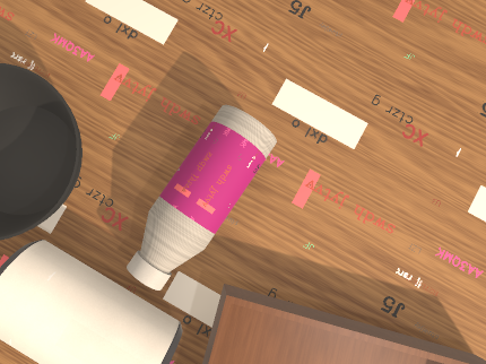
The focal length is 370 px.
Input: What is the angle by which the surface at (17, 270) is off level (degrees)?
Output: 33
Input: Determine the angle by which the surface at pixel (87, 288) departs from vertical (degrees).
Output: 33
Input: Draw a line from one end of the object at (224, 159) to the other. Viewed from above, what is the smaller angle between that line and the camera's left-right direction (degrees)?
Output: 56
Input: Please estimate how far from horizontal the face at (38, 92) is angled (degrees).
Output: 71
